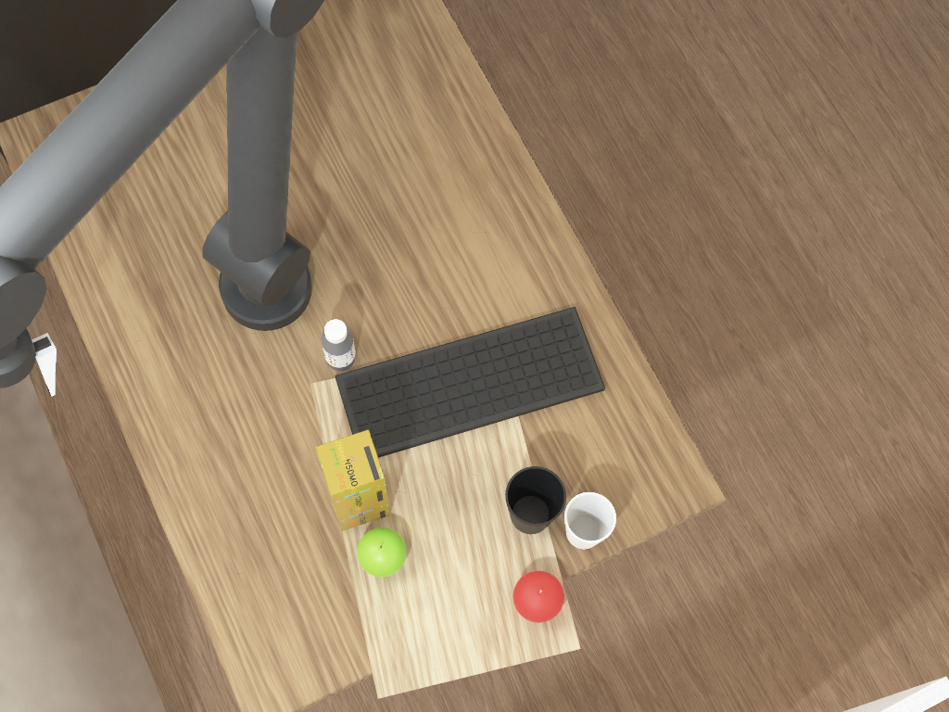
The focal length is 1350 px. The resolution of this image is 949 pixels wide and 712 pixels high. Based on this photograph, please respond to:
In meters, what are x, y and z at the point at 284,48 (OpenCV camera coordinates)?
(-0.203, -0.328, 1.442)

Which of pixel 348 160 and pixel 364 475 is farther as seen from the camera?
pixel 348 160

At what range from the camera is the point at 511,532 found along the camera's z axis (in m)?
1.84

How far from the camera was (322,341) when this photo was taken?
6.063ft

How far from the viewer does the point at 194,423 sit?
6.172ft

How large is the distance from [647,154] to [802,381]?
628 mm

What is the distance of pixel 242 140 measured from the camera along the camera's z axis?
1569 millimetres

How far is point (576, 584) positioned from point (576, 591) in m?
0.01

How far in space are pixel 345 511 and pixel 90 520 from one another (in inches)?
47.21

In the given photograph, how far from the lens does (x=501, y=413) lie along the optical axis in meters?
1.88

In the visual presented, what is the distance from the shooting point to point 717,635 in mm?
2714

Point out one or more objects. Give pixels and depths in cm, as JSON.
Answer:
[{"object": "keyboard", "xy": [471, 382], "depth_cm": 189.7}, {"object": "cup", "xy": [588, 519], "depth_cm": 184.5}]

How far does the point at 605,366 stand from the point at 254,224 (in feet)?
1.79

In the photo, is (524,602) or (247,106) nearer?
(247,106)

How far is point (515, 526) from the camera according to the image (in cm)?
182.5

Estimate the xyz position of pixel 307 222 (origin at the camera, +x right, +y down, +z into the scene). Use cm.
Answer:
(-24.7, -19.6, 199.2)

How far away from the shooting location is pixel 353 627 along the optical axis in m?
1.79

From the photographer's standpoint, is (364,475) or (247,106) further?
(364,475)
